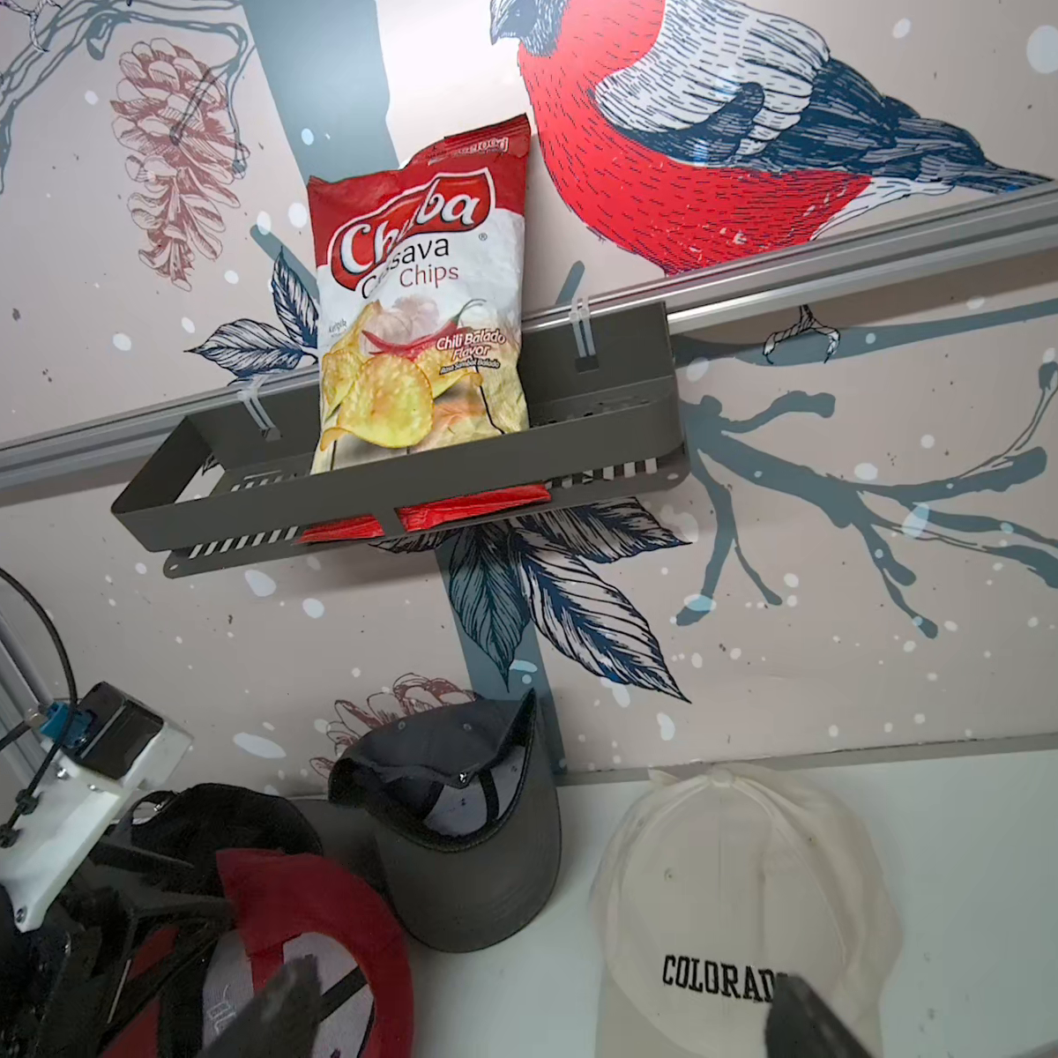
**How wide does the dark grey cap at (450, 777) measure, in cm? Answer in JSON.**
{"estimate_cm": 16.5}

